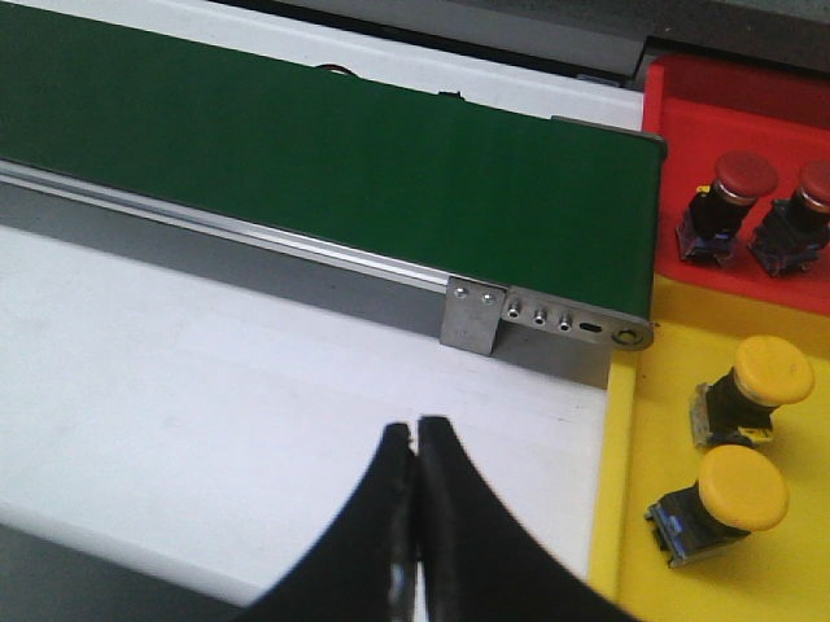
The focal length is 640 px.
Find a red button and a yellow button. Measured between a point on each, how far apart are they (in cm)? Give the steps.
Red button: at (745, 174), depth ~ 39.9 cm
Yellow button: at (742, 489), depth ~ 28.2 cm
Difference across the image ~ 17.2 cm
Depth difference = 39.9 - 28.2 = 11.7 cm
Straight-line distance = sqrt(difference across the image**2 + depth difference**2) = sqrt(17.2**2 + 11.7**2) = 20.8 cm
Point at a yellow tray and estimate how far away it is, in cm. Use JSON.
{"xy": [770, 577], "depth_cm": 33.4}
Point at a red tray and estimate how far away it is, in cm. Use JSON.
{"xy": [710, 106], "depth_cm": 56.1}
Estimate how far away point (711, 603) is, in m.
0.325
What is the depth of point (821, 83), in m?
0.523
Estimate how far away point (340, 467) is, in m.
0.360
